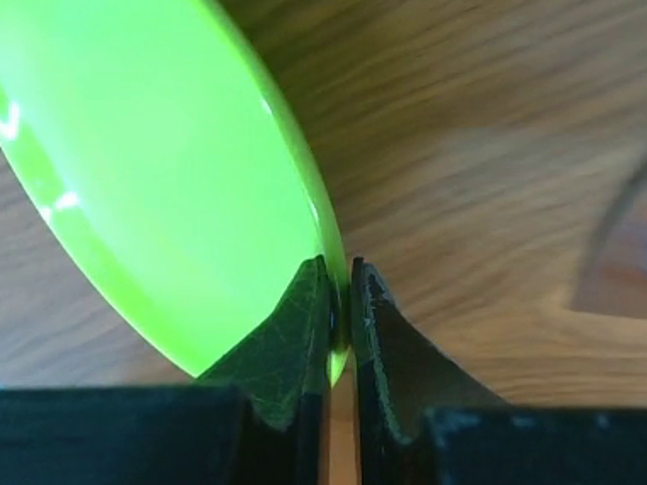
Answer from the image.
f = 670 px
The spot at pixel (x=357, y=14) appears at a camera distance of 15.6 cm.
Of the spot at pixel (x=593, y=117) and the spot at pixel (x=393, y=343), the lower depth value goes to the spot at pixel (x=393, y=343).
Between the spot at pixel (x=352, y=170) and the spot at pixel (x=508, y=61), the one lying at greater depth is the spot at pixel (x=352, y=170).
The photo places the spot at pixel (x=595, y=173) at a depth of 16.3 cm.
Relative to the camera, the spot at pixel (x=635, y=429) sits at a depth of 3.3 cm.
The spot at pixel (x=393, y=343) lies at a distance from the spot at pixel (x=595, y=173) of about 9.5 cm.
